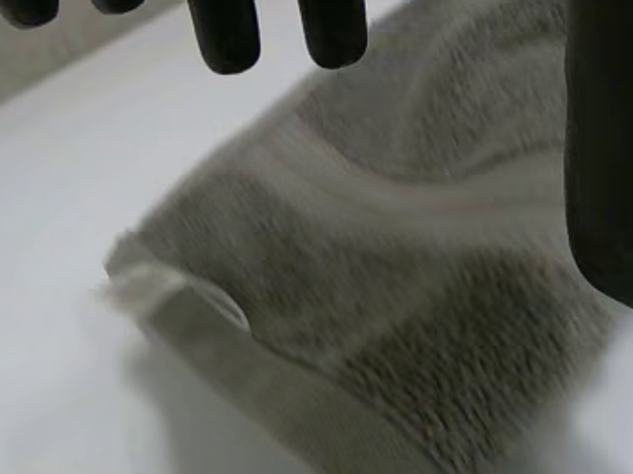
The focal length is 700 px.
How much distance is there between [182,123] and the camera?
444 mm

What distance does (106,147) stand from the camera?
46.9 cm

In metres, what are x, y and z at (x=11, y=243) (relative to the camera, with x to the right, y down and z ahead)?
(-0.179, 0.003, 0.412)

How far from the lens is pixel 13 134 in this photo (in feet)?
1.884

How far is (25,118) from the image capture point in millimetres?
596

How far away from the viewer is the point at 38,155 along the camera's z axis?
50.8 centimetres

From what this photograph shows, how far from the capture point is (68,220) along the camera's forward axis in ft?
1.324

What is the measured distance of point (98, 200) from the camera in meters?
0.408

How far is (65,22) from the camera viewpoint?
65.3 cm

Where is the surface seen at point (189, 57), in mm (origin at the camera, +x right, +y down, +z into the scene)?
(-98, -139, 537)

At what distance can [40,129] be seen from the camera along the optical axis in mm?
554

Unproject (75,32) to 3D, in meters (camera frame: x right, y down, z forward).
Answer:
(-0.229, -0.195, 0.660)
